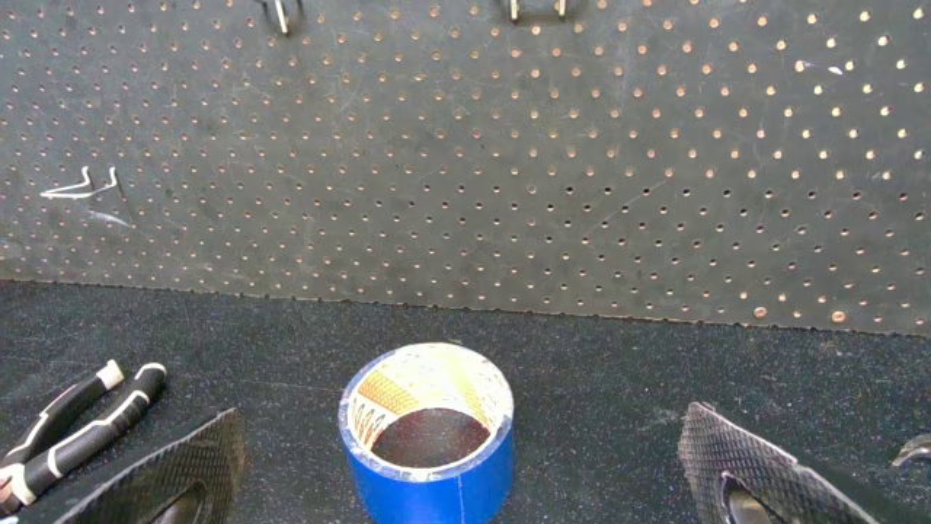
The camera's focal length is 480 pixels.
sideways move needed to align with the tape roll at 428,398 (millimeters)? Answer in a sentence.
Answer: Lining my fingers up with the tape roll at 428,398 takes a sideways move of 25 millimeters left.
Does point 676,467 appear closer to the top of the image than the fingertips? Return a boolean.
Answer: False.
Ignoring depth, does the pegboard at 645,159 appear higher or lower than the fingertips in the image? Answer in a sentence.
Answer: In the image, the pegboard at 645,159 appears higher than the fingertips.
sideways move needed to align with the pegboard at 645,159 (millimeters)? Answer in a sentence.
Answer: Lining my fingers up with the pegboard at 645,159 takes a sideways move of 115 millimeters right.
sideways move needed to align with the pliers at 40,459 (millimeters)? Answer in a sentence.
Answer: Lining my fingers up with the pliers at 40,459 takes a sideways move of 245 millimeters left.
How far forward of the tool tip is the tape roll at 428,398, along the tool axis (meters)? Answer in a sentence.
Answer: In the gripper's forward direction, the gap from the tips to the tape roll at 428,398 measures 0.152 meters.
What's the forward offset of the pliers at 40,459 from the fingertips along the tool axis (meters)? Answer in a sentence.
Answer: The approach depth from the fingertips to the pliers at 40,459 is about 0.109 meters.
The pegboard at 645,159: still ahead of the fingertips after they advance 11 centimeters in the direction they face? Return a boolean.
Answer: True
